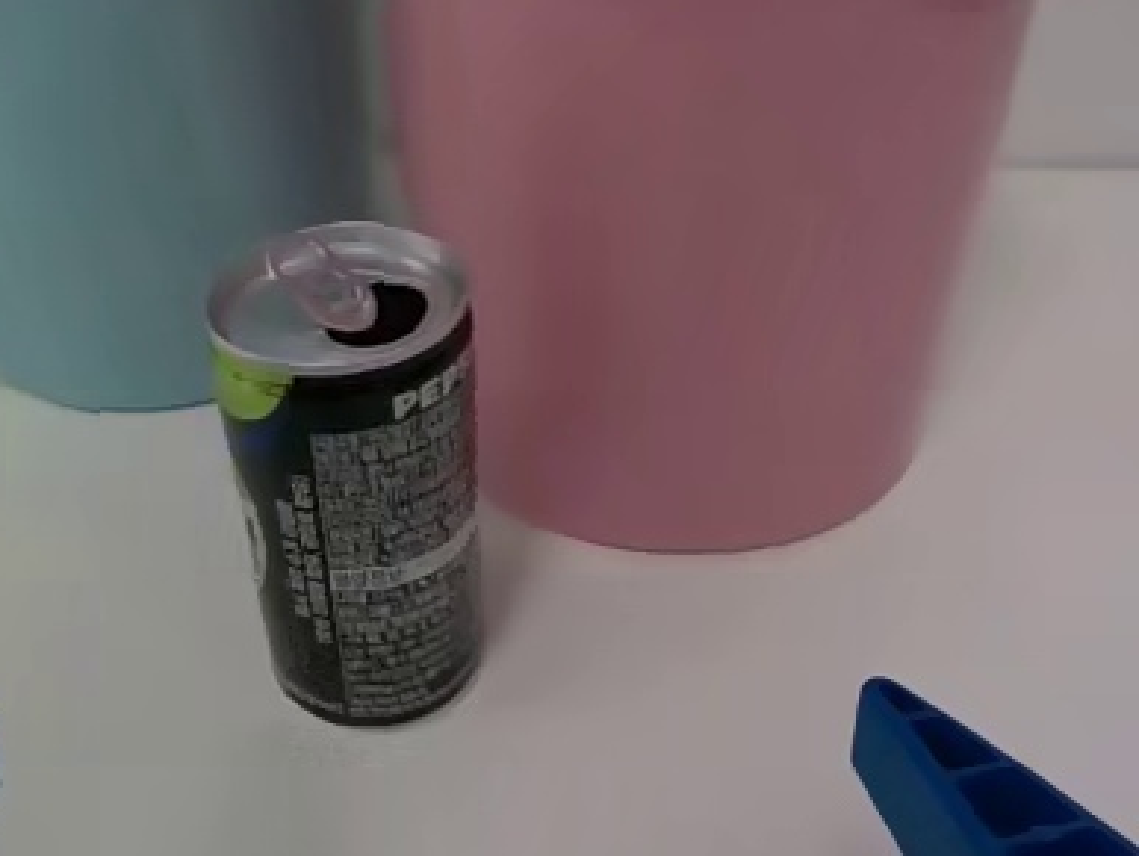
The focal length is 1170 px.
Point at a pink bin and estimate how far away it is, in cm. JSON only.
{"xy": [724, 7], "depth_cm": 22.1}
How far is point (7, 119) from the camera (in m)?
0.315
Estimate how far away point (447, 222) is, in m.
0.287
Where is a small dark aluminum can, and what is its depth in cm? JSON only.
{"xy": [355, 479], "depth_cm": 22.0}
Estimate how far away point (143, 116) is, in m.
0.318
